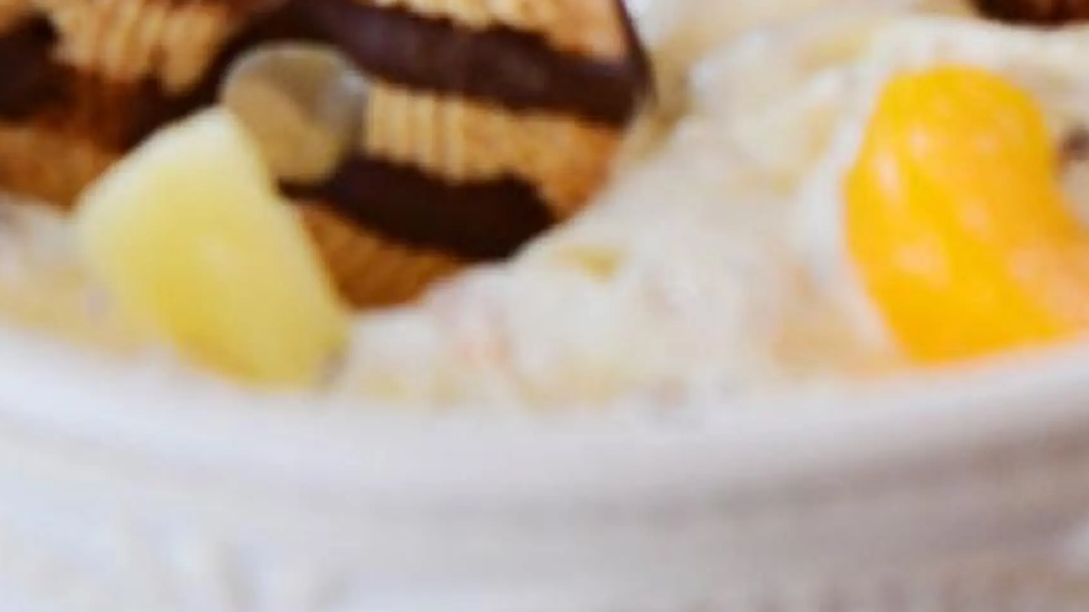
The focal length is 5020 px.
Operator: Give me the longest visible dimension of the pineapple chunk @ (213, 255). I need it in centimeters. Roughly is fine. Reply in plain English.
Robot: I'd put the pineapple chunk @ (213, 255) at 2 cm.
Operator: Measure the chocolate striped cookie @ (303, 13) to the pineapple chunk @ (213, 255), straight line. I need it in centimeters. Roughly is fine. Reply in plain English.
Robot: Just about 2 cm.
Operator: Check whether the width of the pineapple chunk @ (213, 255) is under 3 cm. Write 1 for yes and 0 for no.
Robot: 1
